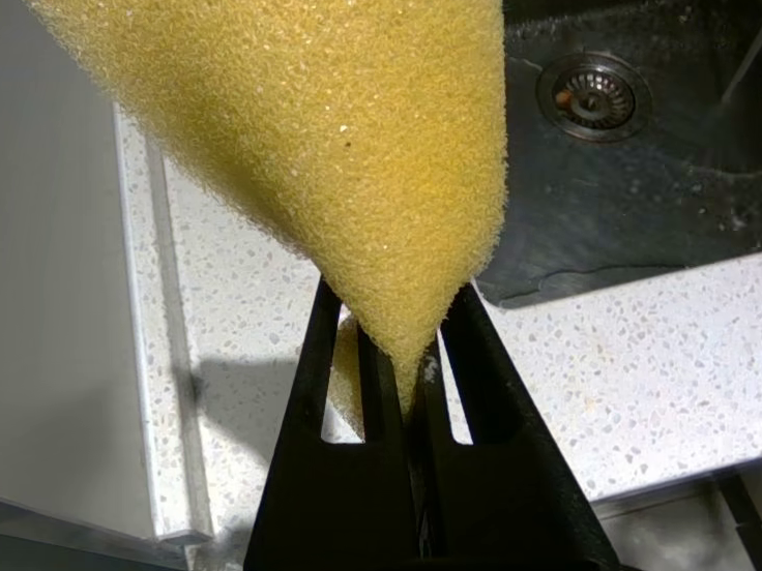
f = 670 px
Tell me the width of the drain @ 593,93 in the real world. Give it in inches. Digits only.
4.5
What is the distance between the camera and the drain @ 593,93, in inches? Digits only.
27.9
